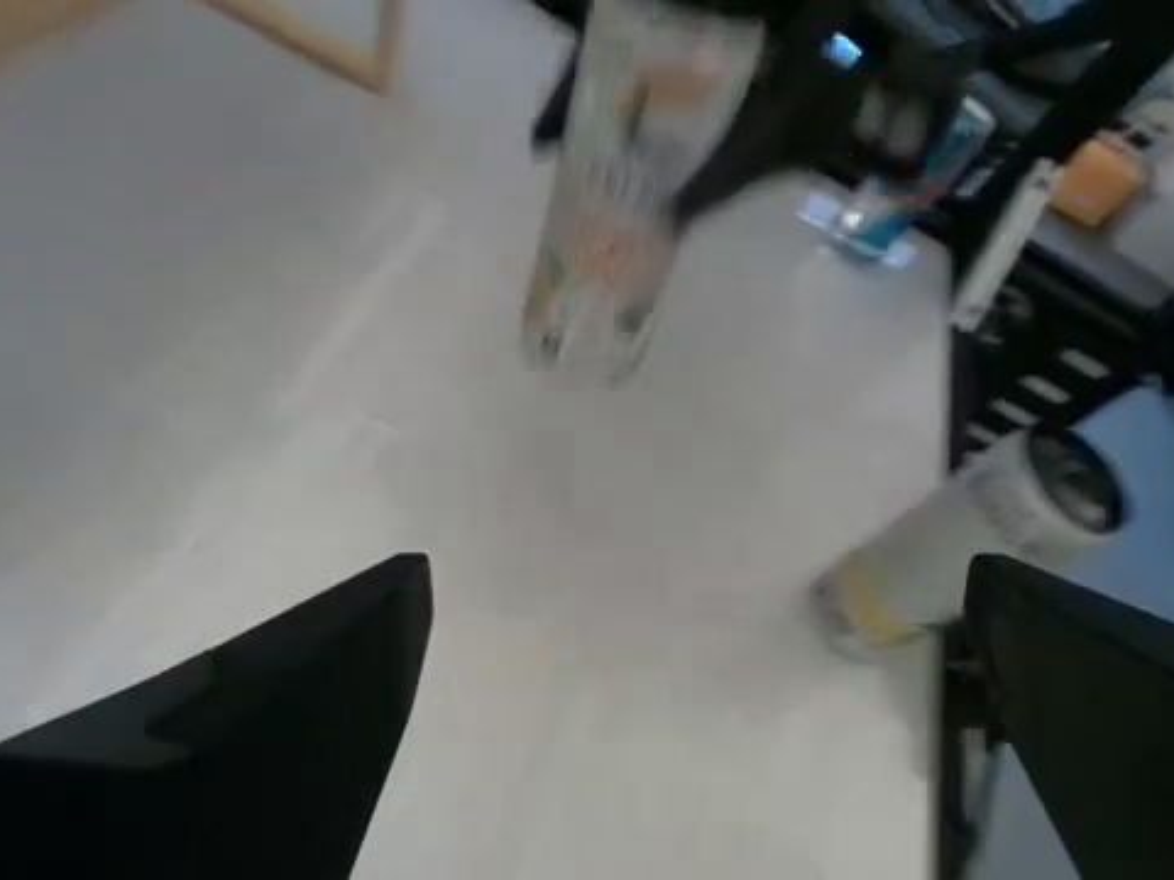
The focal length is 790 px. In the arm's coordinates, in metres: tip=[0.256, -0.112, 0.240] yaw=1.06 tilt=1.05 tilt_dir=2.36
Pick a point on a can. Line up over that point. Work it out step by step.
Can: at (1030, 504)
Where the gripper would land: (365, 866)
Error right in the image ≈ 0.212 m
Error up in the image ≈ 0.122 m
Image right, in the arm's axes = (cos(yaw), sin(yaw)) = (cos(1.06), sin(1.06)) = (0.489, 0.872)
Image up, in the arm's axes = (-sin(yaw), cos(yaw)) = (-0.872, 0.489)
Move = error right · image right + error up · image up = 0.212 · (0.489, 0.872) + 0.122 · (-0.872, 0.489) = (-0.003, 0.245) m
New position = tip + move = (0.256, -0.112) + (-0.003, 0.245) = (0.253, 0.133) m
Length of the move = √((-0.003)² + 0.245²) = 0.245 m
Lined up to begin with (within 0.02 m)? 0.245 ≥ 0.02, so no
